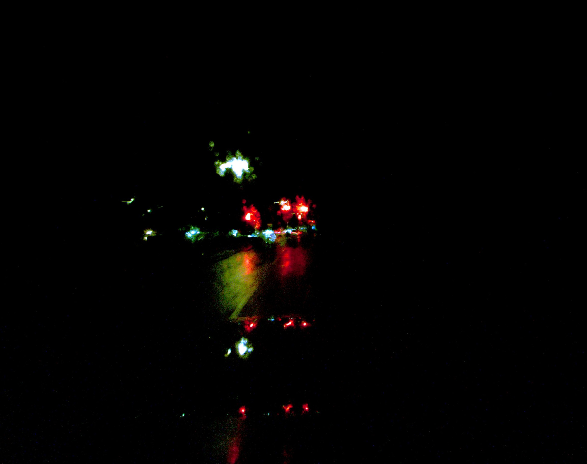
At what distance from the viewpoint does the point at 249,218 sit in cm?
3470

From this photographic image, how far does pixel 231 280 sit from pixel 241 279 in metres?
0.31

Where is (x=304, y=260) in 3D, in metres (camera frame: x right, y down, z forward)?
(0.38, 1.52, 11.33)

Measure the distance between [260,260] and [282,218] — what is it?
149 feet

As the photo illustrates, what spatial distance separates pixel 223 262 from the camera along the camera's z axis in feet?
34.5

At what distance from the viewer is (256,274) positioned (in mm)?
7540

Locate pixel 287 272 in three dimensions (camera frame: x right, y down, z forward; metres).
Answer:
(-0.35, 1.49, 7.92)

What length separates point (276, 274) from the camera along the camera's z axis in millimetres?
7663

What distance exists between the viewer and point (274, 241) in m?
56.2

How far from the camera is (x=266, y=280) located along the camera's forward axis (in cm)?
689

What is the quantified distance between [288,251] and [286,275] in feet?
27.1

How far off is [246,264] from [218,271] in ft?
6.06

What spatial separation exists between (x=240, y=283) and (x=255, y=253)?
26.9 ft

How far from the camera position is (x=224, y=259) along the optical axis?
1141 cm

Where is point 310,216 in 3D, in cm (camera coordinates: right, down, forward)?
(274, -308, 4668)

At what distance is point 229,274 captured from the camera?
7.59 m

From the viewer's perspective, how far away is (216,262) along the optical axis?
10.4 m
